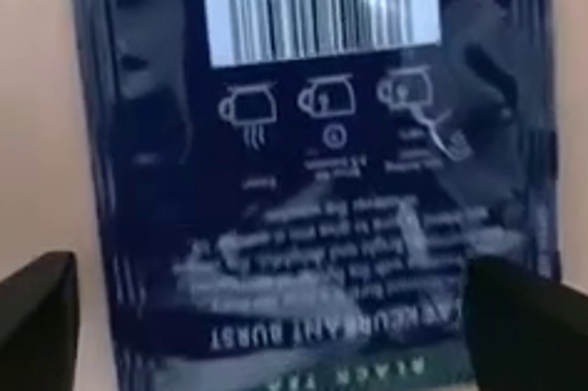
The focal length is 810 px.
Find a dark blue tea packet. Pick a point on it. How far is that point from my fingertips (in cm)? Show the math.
Where the fingertips would meet: pixel (278, 297), depth: about 11.0 cm
Dark blue tea packet: pixel (310, 138), depth: about 10.9 cm
Ahead = object depth - fingertip depth = 10.9 - 11.0 = -0.1 cm
Right of the fingertips: about 0.4 cm
Down from the fingertips: about -2.2 cm
Straight-line distance = sqrt(ahead^2 + right^2 + down^2) = sqrt((-0.1)^2 + 0.4^2 + (-2.2)^2) = 2.2 cm
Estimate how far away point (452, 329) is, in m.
0.117
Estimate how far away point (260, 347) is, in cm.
11.4
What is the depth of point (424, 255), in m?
0.114
